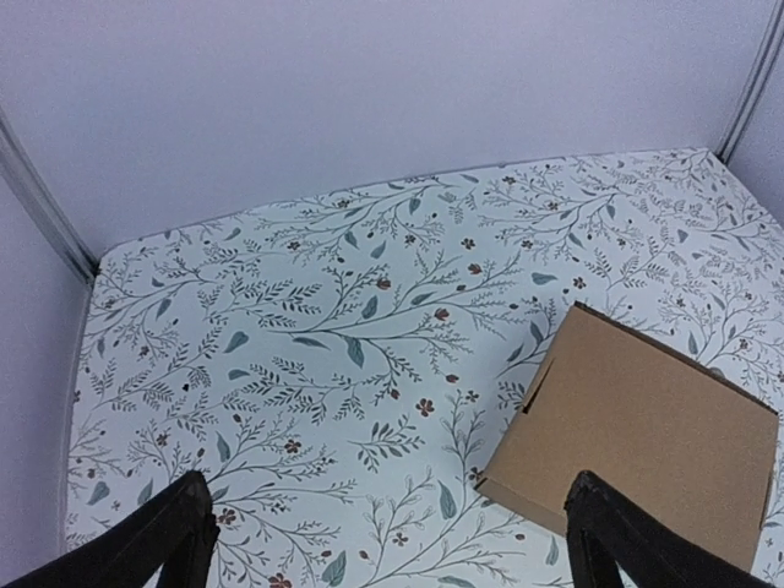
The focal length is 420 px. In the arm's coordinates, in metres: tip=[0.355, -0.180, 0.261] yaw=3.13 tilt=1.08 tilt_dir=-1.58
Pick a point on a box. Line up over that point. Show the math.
Box: pixel (619, 404)
Going straight down, the gripper lands at: (389, 541)
Gap right in the image ~ 0.188 m
Gap up in the image ~ 0.088 m
Image right, in the arm's axes = (cos(yaw), sin(yaw)) = (cos(3.13), sin(3.13)) = (-1.000, 0.012)
Image up, in the arm's axes = (-sin(yaw), cos(yaw)) = (-0.012, -1.000)
Move = gap right * image right + gap up * image up = 0.188 * (-1.000, 0.012) + 0.088 * (-0.012, -1.000) = (-0.189, -0.086) m
New position = tip + move = (0.355, -0.180) + (-0.189, -0.086) = (0.166, -0.266) m
Distance to move = sqrt((-0.189)**2 + (-0.086)**2) = 0.208 m
Lined up already (within 0.02 m)? 0.208 >= 0.02, so no
